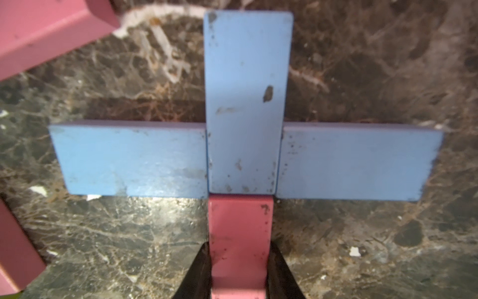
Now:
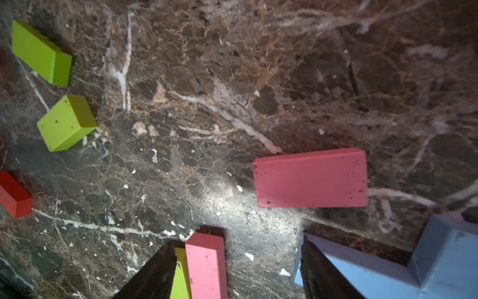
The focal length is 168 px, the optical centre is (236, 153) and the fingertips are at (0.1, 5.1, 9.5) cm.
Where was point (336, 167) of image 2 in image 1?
out of view
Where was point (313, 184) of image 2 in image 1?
out of view
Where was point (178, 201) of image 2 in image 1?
out of view
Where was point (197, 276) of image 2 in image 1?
out of view
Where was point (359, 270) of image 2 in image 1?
[130, 133]
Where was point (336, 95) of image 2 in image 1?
out of view
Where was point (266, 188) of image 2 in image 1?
out of view
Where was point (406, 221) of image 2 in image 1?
[191, 54]
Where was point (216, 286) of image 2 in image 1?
out of view
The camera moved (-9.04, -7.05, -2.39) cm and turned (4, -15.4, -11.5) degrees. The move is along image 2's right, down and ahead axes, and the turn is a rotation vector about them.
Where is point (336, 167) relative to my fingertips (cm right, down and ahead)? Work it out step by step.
Match in image 1: out of view, so can't triangulate
Depth by eye ≈ 9.0 cm
Right of the camera = (x - centre x) * depth / focal length = (336 - 236) * 9.0 / 168 = 5.4 cm
Down from the camera = (y - centre y) * depth / focal length = (167 - 153) * 9.0 / 168 = 0.8 cm
From the fingertips = (right, down, depth) - fingertips = (5.4, 0.8, 9.0) - (0.1, 5.1, 9.5) = (5.3, -4.3, -0.5) cm
Between the fingers? no
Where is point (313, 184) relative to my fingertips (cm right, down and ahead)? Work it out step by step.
Match in image 1: out of view, so can't triangulate
Depth by eye ≈ 9.6 cm
Right of the camera ≈ 4.4 cm
Down from the camera ≈ 1.6 cm
From the fingertips = (right, down, depth) - fingertips = (4.4, 1.6, 9.6) - (0.1, 5.1, 9.5) = (4.3, -3.5, 0.1) cm
Between the fingers? no
